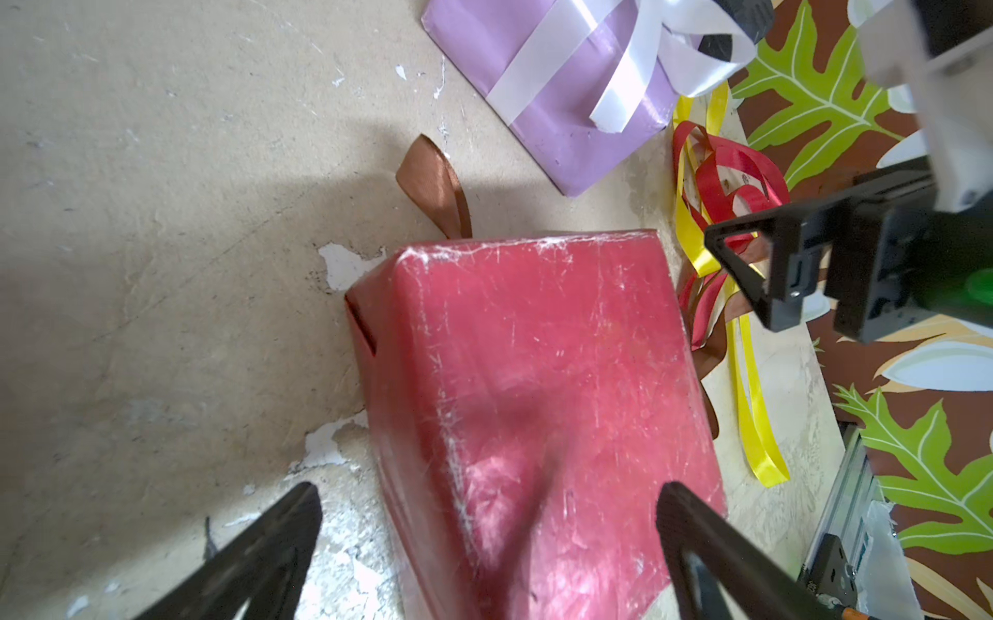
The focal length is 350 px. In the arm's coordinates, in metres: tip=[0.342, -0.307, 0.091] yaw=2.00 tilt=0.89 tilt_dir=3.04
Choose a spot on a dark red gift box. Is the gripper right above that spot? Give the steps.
Dark red gift box: at (532, 386)
Where the gripper would land: (490, 501)
Gap right in the picture ≈ 0.016 m
Gap up in the picture ≈ 0.030 m
Picture right, in the arm's axes = (cos(yaw), sin(yaw)) = (cos(2.00), sin(2.00)) = (-0.416, 0.909)
Picture up, in the arm's axes = (-sin(yaw), cos(yaw)) = (-0.909, -0.416)
Move = gap right × picture right + gap up × picture up = 0.016 × (-0.416, 0.909) + 0.030 × (-0.909, -0.416) = (-0.034, 0.002) m
Target = tip + move = (0.342, -0.307) + (-0.034, 0.002) = (0.308, -0.305) m
Distance to move = √((-0.034)² + 0.002²) = 0.034 m
Lined up (within 0.02 m)? 0.034 ≥ 0.02, so no
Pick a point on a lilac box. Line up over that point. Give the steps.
Lilac box: at (481, 31)
Where the gripper would land: (490, 501)
Gap right in the picture ≈ 0.016 m, after correcting for the viewing angle (in raw pixels, the point is left of the landing spot)
Gap up in the picture ≈ 0.210 m
Picture right, in the arm's axes = (cos(yaw), sin(yaw)) = (cos(2.00), sin(2.00)) = (-0.416, 0.909)
Picture up, in the arm's axes = (-sin(yaw), cos(yaw)) = (-0.909, -0.416)
Move = gap right × picture right + gap up × picture up = 0.016 × (-0.416, 0.909) + 0.210 × (-0.909, -0.416) = (-0.198, -0.073) m
Target = tip + move = (0.342, -0.307) + (-0.198, -0.073) = (0.144, -0.380) m
Distance to move = √((-0.198)² + (-0.073)²) = 0.211 m
Lined up before the move (within 0.02 m)? 0.211 ≥ 0.02, so no
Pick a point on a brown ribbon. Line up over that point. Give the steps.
Brown ribbon: at (429, 184)
Where the gripper would land: (490, 501)
Gap right in the picture ≈ -0.002 m
Gap up in the picture ≈ 0.124 m
Picture right, in the arm's axes = (cos(yaw), sin(yaw)) = (cos(2.00), sin(2.00)) = (-0.416, 0.909)
Picture up, in the arm's axes = (-sin(yaw), cos(yaw)) = (-0.909, -0.416)
Move = gap right × picture right + gap up × picture up = -0.002 × (-0.416, 0.909) + 0.124 × (-0.909, -0.416) = (-0.112, -0.053) m
Target = tip + move = (0.342, -0.307) + (-0.112, -0.053) = (0.230, -0.360) m
Distance to move = √((-0.112)² + (-0.053)²) = 0.124 m
Lined up before the move (within 0.02 m)? 0.124 ≥ 0.02, so no
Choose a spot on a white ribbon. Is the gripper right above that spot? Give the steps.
White ribbon: at (670, 20)
Where the gripper would land: (490, 501)
Gap right in the picture ≈ 0.095 m
Gap up in the picture ≈ 0.205 m
Picture right, in the arm's axes = (cos(yaw), sin(yaw)) = (cos(2.00), sin(2.00)) = (-0.416, 0.909)
Picture up, in the arm's axes = (-sin(yaw), cos(yaw)) = (-0.909, -0.416)
Move = gap right × picture right + gap up × picture up = 0.095 × (-0.416, 0.909) + 0.205 × (-0.909, -0.416) = (-0.226, 0.001) m
Target = tip + move = (0.342, -0.307) + (-0.226, 0.001) = (0.116, -0.306) m
Distance to move = √((-0.226)² + 0.001²) = 0.226 m
Lined up (within 0.02 m)? 0.226 ≥ 0.02, so no
